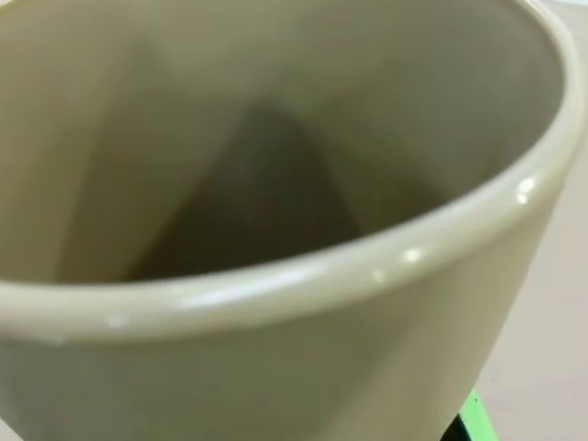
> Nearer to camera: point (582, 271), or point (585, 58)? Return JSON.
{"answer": "point (582, 271)"}
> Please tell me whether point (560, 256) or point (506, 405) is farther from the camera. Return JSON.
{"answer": "point (560, 256)"}
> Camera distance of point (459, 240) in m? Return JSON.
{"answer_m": 0.046}
